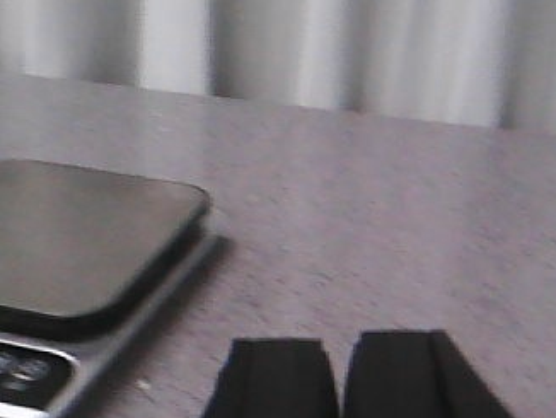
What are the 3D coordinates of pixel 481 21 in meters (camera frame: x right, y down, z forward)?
(0.168, -0.154, 0.678)

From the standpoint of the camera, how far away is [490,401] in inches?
3.54

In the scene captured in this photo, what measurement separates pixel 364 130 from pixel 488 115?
0.113 metres

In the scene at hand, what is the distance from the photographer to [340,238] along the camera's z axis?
1.679ft

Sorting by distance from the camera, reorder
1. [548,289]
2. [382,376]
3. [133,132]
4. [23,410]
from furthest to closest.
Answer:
[133,132]
[548,289]
[23,410]
[382,376]

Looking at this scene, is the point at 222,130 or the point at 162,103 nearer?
the point at 222,130

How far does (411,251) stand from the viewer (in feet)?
1.638

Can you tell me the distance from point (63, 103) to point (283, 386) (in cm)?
65.2

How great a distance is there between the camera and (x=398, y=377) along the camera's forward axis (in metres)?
0.099

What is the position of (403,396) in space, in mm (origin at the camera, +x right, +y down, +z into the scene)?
(14, 21, 95)

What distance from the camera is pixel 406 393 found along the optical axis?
9.5 centimetres

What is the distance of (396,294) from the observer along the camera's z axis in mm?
454

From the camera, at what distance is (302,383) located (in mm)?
96

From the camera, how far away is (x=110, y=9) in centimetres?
78.3

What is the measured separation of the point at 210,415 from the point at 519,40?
0.654 meters

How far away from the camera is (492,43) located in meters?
0.685

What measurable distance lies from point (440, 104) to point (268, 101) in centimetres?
15.6

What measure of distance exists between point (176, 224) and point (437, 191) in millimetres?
219

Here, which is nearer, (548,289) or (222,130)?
(548,289)

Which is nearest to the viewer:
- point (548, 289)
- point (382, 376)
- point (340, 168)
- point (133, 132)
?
point (382, 376)

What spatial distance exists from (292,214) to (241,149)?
115 millimetres

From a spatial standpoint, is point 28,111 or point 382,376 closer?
point 382,376

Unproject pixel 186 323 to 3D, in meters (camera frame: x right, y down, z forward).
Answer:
(-0.045, 0.056, 0.419)
